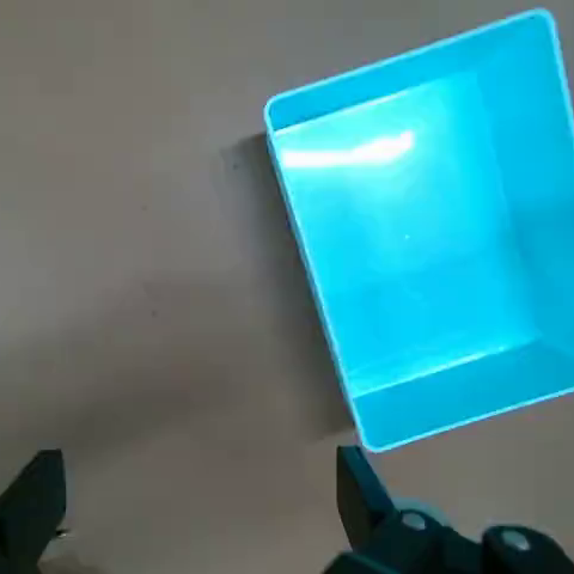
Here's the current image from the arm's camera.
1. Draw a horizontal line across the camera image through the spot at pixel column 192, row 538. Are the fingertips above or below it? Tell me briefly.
The fingertips appear above the spot at pixel column 192, row 538 in the camera image.
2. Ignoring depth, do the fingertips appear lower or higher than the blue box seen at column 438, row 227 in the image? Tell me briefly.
In the image, the fingertips appear lower than the blue box seen at column 438, row 227.
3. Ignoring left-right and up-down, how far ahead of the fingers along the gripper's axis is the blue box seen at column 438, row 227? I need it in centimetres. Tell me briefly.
Something like 33.9 centimeters.
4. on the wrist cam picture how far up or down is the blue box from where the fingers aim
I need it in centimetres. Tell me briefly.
Offset is 8.0 centimeters up.
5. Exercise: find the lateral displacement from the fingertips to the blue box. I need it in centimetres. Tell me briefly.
22.5 centimeters right, more or less.
